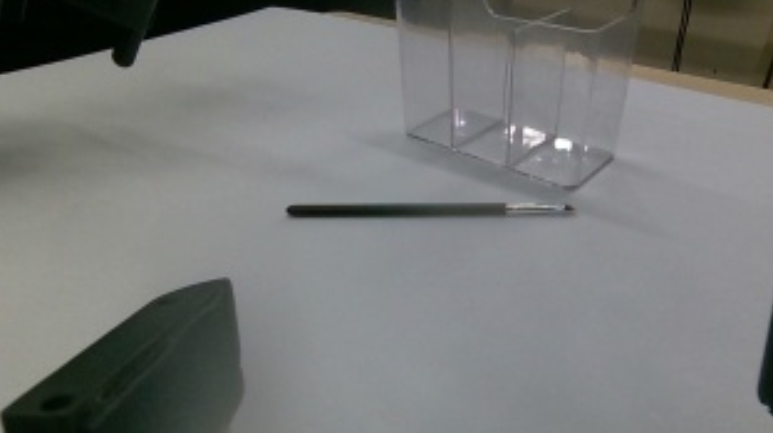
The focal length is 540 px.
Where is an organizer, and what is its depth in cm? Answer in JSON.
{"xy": [521, 70], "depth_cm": 27.5}
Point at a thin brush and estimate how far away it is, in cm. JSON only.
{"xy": [422, 211], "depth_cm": 28.0}
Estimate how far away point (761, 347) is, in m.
0.203
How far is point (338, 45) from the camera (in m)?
0.523
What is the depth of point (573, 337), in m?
0.209
